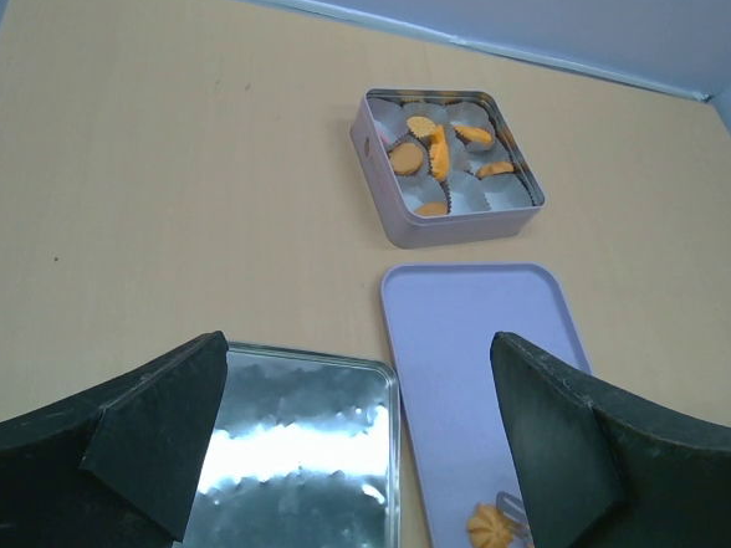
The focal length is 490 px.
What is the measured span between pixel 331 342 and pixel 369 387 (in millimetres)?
54

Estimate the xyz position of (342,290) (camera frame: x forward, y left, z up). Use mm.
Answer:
(481, 22, -16)

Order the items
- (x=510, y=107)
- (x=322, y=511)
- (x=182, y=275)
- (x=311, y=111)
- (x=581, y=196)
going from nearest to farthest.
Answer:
(x=322, y=511), (x=182, y=275), (x=311, y=111), (x=581, y=196), (x=510, y=107)

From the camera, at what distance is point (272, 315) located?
44.8 centimetres

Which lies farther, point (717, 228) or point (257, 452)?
point (717, 228)

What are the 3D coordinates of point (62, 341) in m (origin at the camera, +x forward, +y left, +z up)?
(0.387, 0.240, -0.053)

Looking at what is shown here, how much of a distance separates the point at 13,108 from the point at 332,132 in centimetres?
31.7

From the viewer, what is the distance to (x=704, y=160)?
2.592ft

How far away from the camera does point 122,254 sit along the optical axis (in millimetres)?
435

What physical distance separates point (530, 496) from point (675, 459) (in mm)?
64

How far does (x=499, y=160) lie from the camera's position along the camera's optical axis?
23.29 inches

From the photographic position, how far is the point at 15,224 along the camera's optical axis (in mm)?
421

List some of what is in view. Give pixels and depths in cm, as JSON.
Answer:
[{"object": "orange flower cookie", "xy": [487, 531], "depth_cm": 39.7}]

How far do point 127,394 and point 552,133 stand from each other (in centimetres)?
72.4

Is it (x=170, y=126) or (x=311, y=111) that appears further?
(x=311, y=111)

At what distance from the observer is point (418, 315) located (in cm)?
49.1

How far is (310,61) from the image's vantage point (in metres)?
0.628

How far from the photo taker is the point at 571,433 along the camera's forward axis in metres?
0.091
